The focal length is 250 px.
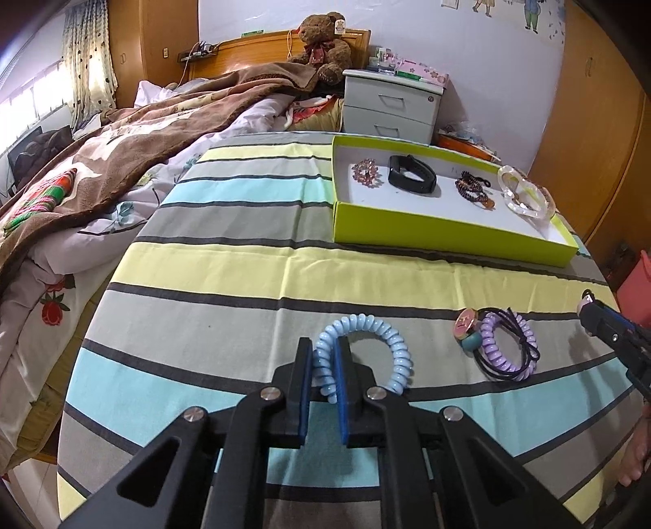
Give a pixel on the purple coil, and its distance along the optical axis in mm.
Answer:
[507,346], 130 mm

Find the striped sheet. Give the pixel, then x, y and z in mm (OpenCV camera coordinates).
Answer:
[228, 261], at (-65, -13, 166)

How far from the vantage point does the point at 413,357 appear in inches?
5.06

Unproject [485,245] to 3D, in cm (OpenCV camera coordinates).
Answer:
(13.1, -2.8, 16.9)

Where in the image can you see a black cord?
(517,326)

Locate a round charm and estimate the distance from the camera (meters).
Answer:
(466, 322), 0.129 meters

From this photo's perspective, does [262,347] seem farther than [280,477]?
Yes

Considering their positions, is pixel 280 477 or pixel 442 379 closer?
pixel 280 477

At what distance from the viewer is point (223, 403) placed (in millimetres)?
107

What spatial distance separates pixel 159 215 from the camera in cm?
20.0

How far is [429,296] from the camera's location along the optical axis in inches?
6.09

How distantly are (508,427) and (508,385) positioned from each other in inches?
1.09

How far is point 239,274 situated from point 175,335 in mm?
58

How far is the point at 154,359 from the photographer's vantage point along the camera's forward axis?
0.385 ft

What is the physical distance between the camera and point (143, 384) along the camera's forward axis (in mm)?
106

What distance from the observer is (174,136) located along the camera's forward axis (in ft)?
1.548

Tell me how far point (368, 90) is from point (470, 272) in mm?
953

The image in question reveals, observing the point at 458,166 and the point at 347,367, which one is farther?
the point at 458,166

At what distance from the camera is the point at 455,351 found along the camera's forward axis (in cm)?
13.0

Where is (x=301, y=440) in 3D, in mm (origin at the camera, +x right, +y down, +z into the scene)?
(-6, 47, 63)

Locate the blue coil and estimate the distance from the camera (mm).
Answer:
(366, 346), 131 mm

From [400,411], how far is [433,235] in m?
0.136
